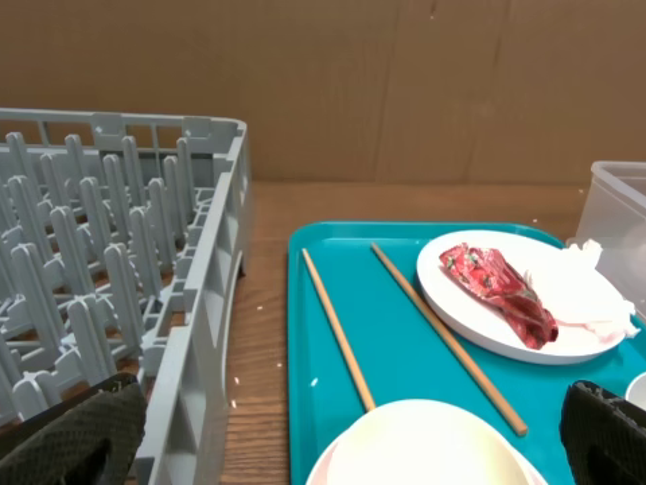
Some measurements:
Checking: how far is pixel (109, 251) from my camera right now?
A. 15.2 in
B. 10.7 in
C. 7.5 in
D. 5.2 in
B.
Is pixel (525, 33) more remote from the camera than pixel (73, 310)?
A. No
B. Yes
B.
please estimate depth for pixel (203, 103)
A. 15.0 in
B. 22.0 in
B.
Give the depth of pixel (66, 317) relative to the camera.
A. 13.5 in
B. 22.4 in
A.
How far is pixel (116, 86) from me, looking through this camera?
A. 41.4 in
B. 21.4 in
B.
